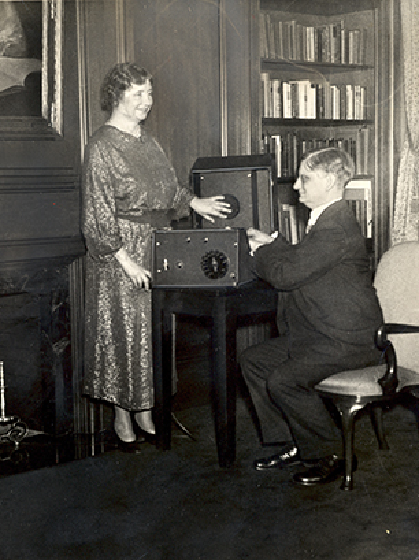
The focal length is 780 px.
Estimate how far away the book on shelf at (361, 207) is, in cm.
503.9
